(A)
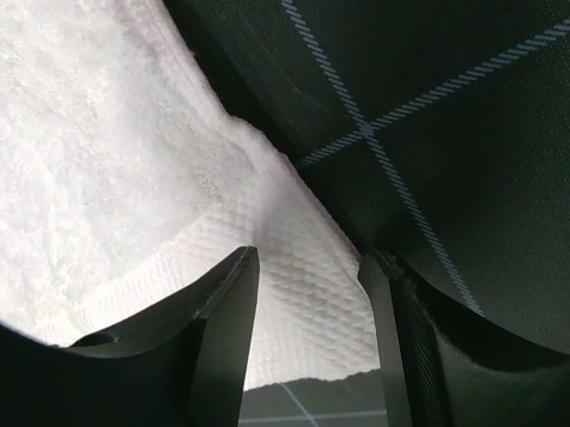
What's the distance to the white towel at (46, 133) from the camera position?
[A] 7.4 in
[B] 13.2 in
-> [A]
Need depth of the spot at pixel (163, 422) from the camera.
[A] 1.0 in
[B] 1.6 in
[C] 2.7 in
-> [C]
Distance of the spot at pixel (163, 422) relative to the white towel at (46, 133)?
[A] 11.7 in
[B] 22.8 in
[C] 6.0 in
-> [C]
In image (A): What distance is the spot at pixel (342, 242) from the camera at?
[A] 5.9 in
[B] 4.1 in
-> [A]
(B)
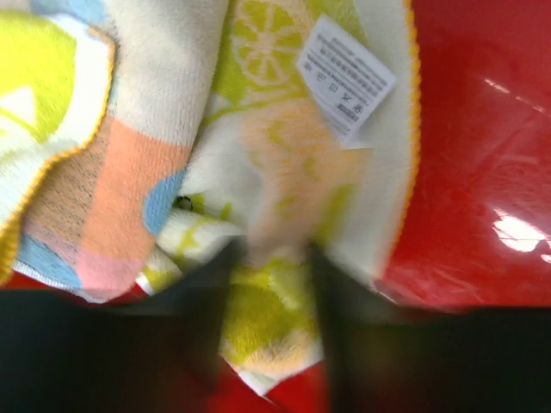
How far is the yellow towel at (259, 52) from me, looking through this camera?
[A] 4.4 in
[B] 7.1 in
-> [A]
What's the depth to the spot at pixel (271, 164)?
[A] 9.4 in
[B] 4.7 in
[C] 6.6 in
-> [B]
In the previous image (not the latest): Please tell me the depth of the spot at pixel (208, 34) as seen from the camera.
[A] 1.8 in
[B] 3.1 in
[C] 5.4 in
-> [C]
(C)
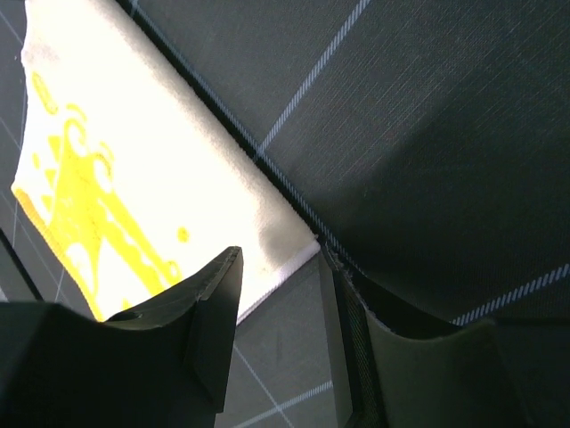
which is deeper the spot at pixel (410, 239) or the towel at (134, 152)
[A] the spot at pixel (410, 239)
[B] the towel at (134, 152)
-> [B]
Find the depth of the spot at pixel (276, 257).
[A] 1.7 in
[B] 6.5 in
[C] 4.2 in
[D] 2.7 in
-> [B]
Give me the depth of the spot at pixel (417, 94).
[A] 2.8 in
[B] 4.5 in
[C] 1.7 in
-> [B]
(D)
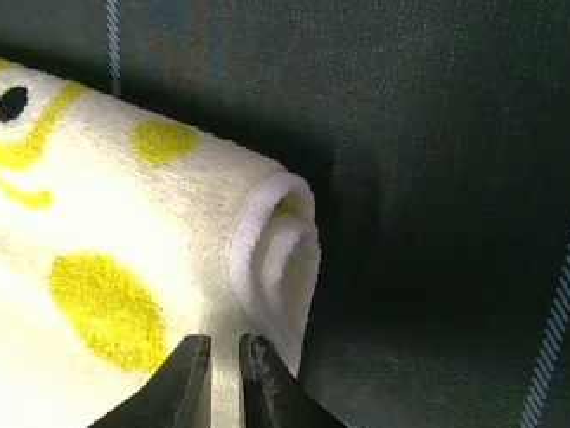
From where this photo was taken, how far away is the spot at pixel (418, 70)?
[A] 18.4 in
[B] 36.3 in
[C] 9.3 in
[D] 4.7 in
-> [D]
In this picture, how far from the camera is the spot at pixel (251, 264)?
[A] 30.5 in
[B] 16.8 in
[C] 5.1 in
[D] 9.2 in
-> [C]
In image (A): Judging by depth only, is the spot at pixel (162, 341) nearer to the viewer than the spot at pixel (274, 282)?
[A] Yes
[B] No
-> [A]
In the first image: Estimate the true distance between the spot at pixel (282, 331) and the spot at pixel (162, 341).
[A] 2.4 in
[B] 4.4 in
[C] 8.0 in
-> [B]
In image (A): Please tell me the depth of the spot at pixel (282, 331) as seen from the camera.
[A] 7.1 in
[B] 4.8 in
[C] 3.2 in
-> [A]
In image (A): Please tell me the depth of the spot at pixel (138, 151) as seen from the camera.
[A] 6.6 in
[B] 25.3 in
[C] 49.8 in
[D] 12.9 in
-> [A]
